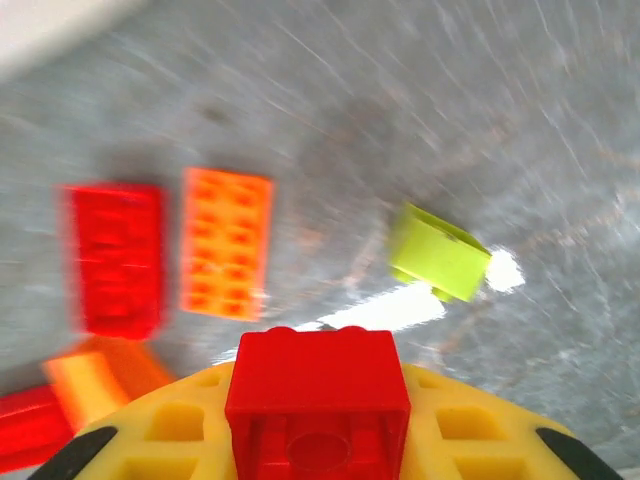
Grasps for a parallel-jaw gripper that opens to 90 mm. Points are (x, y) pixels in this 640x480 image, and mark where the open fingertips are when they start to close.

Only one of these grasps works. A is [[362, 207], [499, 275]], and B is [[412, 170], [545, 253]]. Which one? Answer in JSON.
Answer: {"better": "A", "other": "slips"}

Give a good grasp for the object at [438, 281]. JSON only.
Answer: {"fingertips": [[401, 294], [458, 197]]}

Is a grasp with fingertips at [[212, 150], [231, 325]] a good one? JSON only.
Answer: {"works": true}

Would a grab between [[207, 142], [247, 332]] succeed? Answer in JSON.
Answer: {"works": true}

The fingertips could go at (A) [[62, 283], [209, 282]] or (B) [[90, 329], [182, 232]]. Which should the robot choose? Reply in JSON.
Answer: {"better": "A", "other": "slips"}

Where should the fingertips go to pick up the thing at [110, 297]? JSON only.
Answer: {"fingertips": [[52, 196], [211, 271]]}

